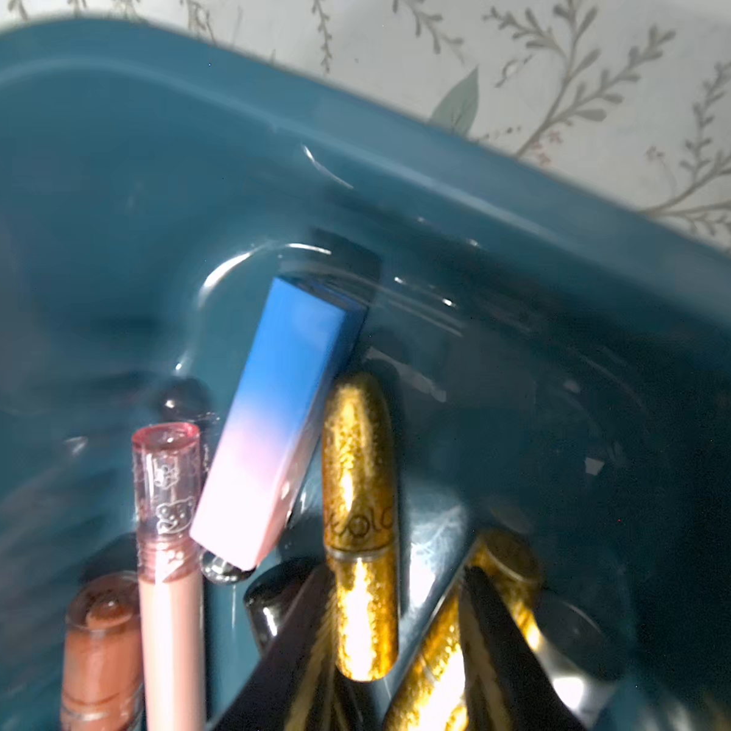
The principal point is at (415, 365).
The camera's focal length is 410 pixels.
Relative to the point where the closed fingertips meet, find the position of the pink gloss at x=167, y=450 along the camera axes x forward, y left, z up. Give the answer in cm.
[1.5, 6.4, 2.7]
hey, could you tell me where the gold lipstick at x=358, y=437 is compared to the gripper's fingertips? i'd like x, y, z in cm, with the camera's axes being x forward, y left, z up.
[0.1, 1.1, 3.3]
